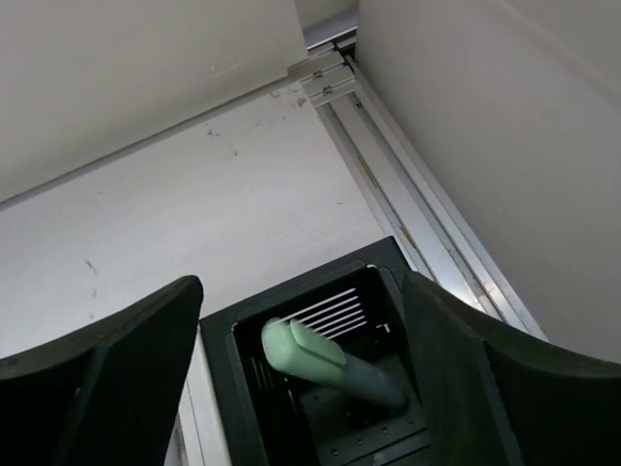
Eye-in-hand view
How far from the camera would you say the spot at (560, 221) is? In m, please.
0.271 m.
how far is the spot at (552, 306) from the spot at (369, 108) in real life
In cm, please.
25.8 cm.
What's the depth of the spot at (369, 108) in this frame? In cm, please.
44.3 cm.
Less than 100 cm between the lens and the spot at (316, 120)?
Yes.
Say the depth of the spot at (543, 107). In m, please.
0.253 m.
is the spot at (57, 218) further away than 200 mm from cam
Yes.
